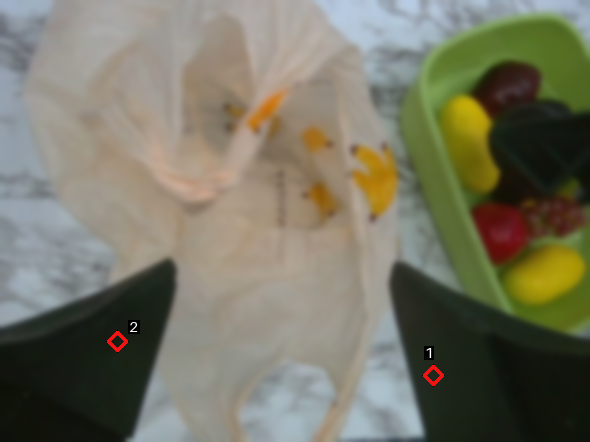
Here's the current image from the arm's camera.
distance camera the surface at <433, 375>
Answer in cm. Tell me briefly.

Approximately 10.5 cm.

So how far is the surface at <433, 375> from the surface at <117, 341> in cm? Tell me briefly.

Around 9.2 cm, point to point.

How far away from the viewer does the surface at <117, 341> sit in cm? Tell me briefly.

Somewhere near 10.2 cm.

